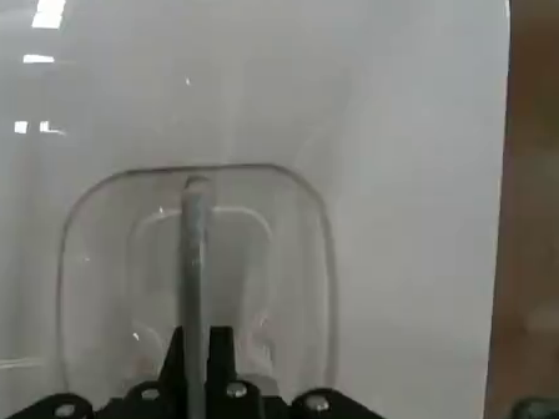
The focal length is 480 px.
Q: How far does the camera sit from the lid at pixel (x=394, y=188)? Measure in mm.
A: About 172 mm.
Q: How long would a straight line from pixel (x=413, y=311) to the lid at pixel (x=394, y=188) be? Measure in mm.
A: About 45 mm.
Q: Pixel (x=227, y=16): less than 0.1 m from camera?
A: No.
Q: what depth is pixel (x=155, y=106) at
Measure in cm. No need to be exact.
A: About 15 cm.
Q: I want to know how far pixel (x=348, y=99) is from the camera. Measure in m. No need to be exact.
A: About 0.16 m.
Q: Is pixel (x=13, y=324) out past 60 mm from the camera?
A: Yes.
